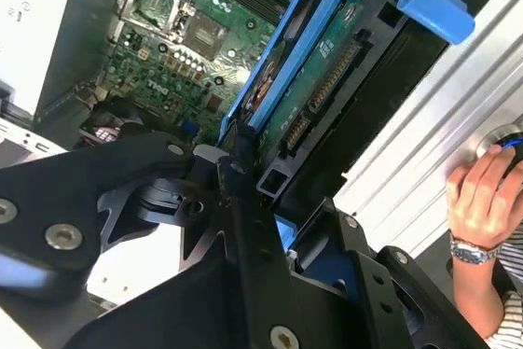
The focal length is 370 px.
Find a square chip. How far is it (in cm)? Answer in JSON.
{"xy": [207, 34], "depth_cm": 41.9}
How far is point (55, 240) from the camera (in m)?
0.068
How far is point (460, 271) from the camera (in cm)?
58.2
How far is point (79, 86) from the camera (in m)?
0.398
